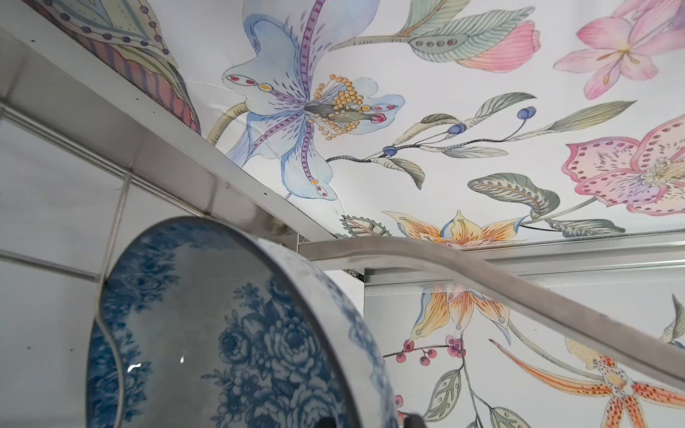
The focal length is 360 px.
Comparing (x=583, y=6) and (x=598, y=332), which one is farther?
(x=583, y=6)

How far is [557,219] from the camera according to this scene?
0.365m

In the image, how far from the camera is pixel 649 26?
178 mm

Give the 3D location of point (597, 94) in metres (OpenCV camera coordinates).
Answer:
(0.164, -0.072, 0.220)

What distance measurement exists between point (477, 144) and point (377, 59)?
111 millimetres

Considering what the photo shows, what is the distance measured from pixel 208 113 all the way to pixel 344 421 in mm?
205

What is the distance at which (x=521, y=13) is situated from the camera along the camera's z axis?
0.179m

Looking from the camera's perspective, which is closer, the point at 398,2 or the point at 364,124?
the point at 398,2

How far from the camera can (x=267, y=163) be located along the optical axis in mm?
296

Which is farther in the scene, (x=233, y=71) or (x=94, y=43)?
(x=233, y=71)

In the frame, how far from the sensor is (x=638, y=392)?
0.349 m

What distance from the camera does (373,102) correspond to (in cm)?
24.7

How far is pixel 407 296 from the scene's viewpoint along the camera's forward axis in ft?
1.619

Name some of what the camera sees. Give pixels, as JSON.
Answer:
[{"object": "blue floral bowl", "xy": [212, 370]}]

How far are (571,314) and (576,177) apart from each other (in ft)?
0.738

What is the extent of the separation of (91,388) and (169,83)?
0.538ft

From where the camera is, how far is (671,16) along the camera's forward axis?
0.564 ft

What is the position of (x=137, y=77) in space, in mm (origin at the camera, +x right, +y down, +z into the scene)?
(-116, -72, 217)
